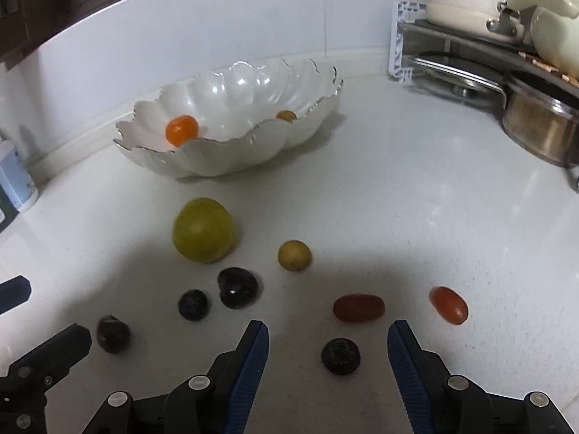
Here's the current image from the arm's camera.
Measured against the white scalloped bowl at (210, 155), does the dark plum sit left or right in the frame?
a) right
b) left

a

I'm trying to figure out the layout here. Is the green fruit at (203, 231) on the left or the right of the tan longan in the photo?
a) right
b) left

b

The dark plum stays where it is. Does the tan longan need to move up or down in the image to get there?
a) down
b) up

a

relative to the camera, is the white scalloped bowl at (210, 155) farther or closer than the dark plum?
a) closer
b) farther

b

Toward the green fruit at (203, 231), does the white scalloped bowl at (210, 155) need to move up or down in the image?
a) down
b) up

a

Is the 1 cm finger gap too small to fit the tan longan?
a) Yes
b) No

a

